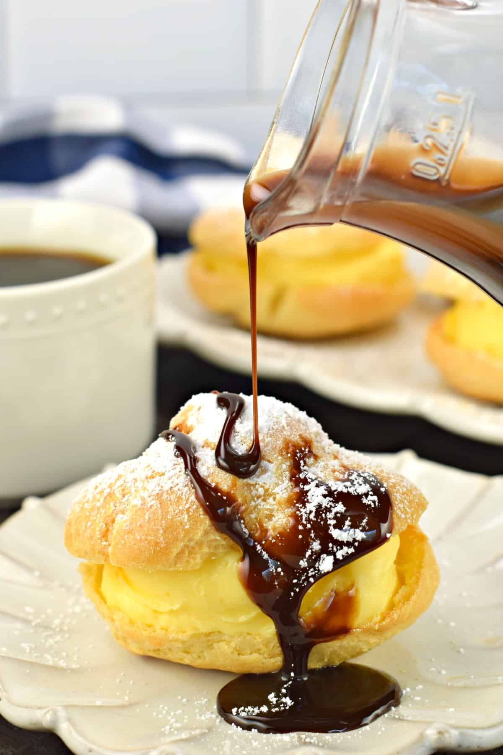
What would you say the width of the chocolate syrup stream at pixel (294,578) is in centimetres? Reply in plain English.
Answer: Around 3.2 cm across.
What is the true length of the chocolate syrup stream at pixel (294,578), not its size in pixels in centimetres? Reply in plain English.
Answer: close to 11.9 cm
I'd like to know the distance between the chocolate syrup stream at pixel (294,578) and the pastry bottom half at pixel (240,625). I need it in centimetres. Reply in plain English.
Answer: Roughly 1.9 cm.
